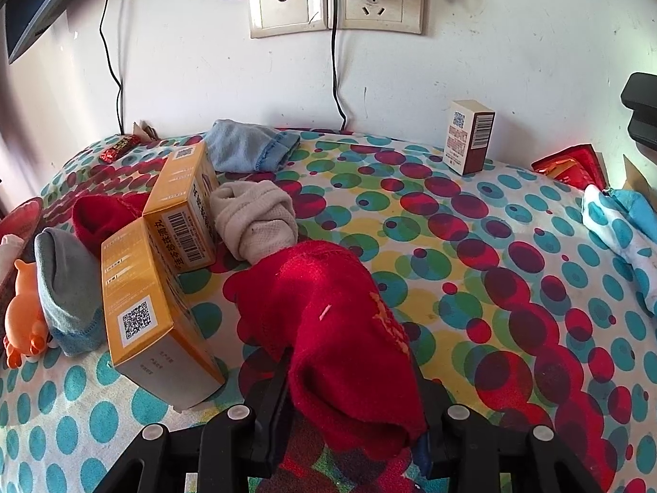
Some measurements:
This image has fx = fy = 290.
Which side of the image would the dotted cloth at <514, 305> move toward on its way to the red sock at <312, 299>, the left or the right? left
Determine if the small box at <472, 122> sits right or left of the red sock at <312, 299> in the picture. right
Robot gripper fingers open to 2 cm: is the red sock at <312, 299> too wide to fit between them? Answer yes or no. Yes
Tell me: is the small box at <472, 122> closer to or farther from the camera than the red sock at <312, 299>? farther
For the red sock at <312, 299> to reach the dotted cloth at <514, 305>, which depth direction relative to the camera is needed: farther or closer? farther
